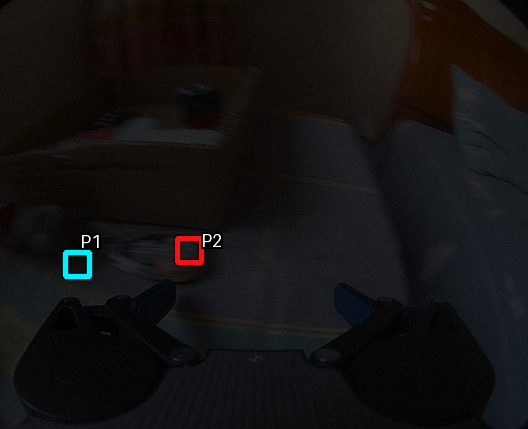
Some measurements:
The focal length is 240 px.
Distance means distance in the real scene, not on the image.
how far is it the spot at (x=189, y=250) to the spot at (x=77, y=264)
0.098 m
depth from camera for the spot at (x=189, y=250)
0.161 m
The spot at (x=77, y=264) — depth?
0.157 m
